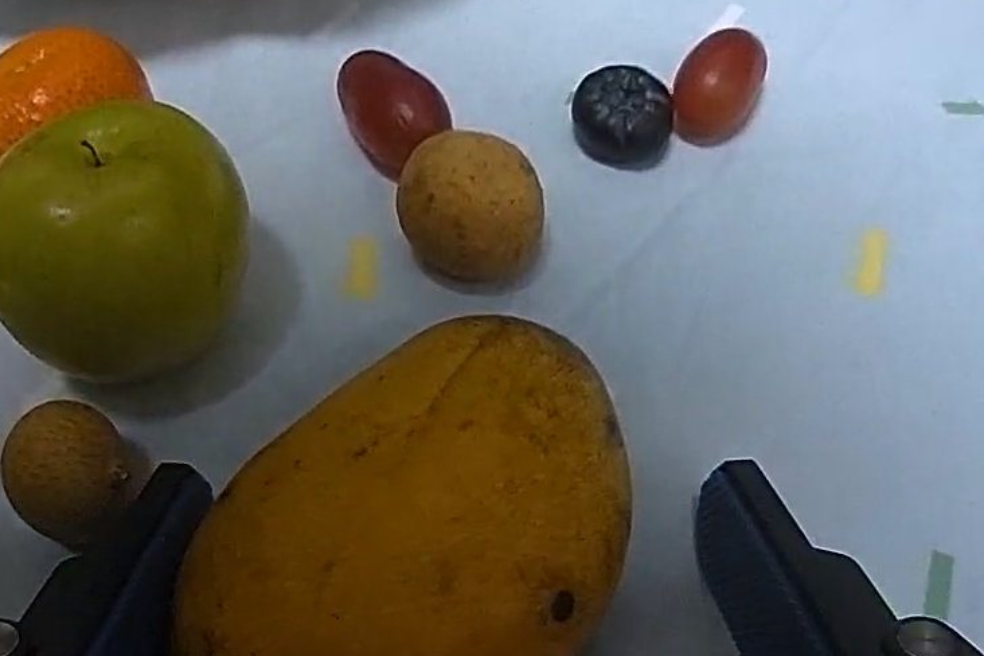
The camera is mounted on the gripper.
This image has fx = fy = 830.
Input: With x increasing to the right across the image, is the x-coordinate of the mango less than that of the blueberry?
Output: yes
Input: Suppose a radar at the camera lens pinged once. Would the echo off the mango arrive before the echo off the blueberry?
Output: yes
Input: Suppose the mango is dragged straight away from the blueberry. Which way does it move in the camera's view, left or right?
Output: left
